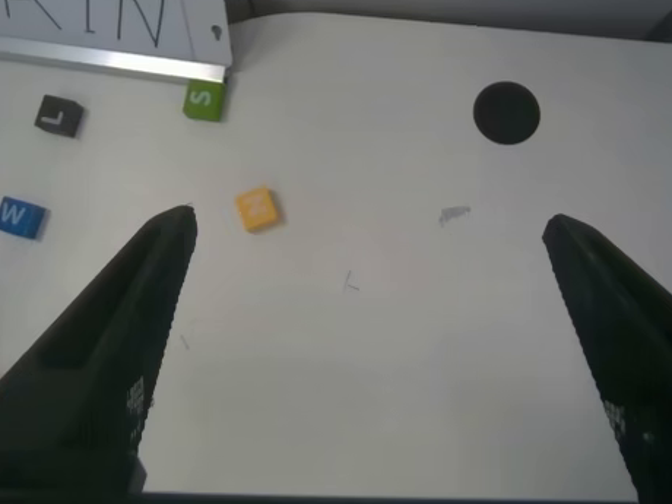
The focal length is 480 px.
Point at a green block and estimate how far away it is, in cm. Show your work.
Location: (205, 102)
Endpoints: (186, 98), (222, 102)
Span in the image = √((222 − 186)² + (102 − 98)²) = 36 px
Actual span ≈ 3.2 cm
Distance = focal length × actual span ÷ span in the image = 480 × 3.2 ÷ 36 = 42.7 cm
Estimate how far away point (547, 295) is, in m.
0.398
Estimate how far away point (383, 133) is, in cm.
41.9
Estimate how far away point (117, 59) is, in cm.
41.8
